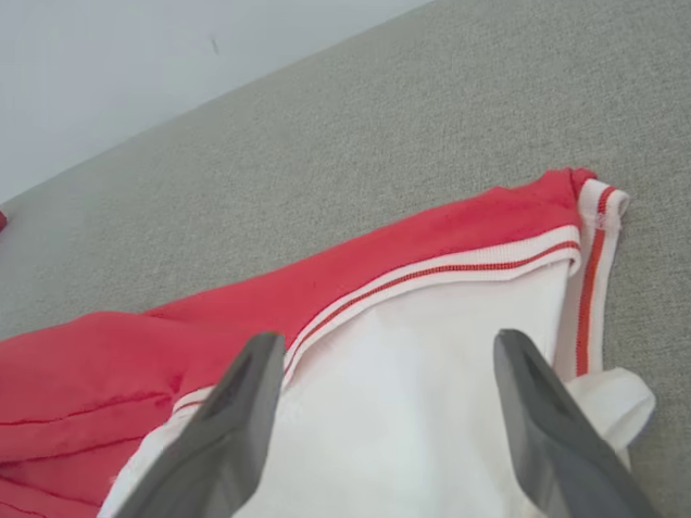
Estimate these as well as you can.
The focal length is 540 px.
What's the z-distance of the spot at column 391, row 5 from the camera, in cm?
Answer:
Close to 53.4 cm.
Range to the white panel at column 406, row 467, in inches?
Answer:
5.7 in, roughly.
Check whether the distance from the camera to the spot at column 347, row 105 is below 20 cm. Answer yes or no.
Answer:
No
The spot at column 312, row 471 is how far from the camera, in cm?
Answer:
Close to 16.2 cm.
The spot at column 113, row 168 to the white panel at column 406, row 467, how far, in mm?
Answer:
Around 409 mm, point to point.
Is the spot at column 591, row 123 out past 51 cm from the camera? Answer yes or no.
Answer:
No
